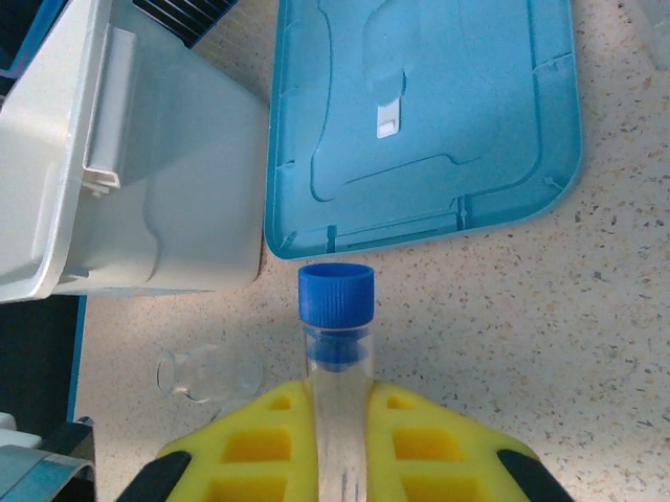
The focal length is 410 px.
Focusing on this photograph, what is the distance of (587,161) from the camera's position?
212 millimetres

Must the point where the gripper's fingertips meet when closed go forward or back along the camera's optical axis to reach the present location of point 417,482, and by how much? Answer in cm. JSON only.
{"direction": "back", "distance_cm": 3.7}

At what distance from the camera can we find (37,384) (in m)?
0.65

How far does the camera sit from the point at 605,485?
0.18 metres

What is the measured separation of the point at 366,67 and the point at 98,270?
0.24 metres

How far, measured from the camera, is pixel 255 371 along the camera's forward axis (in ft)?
1.17

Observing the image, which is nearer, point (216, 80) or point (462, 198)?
point (462, 198)

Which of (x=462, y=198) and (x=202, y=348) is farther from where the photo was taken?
(x=202, y=348)

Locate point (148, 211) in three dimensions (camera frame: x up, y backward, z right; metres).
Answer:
(0.031, -0.286, -0.132)

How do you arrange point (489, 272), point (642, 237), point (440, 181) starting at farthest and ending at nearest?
point (440, 181) → point (489, 272) → point (642, 237)

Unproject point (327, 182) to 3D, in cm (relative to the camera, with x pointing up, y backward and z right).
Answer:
(5.9, -33.2, -0.8)

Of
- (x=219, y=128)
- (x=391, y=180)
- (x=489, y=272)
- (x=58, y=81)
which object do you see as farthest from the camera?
(x=58, y=81)

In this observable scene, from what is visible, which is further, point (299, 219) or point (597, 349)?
point (299, 219)

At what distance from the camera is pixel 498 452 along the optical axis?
0.06 m

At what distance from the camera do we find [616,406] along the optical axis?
0.612 ft

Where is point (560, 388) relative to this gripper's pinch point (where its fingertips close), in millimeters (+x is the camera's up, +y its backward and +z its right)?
(-32, -109, 110)

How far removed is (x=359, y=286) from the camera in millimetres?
78

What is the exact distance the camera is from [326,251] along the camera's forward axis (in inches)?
12.50

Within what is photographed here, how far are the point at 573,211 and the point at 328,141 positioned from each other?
0.639ft

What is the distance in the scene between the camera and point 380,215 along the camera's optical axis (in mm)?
289

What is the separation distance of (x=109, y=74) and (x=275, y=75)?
0.585 ft

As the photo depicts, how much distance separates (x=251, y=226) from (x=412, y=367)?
19.1cm

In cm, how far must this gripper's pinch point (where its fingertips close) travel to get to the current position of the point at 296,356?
24.1

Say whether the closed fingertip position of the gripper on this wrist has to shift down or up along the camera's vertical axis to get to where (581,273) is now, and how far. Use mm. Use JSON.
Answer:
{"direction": "up", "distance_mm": 25}

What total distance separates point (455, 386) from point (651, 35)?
0.21 meters

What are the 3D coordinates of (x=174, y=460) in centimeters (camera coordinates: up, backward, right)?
(-3.1, -6.0, -2.4)
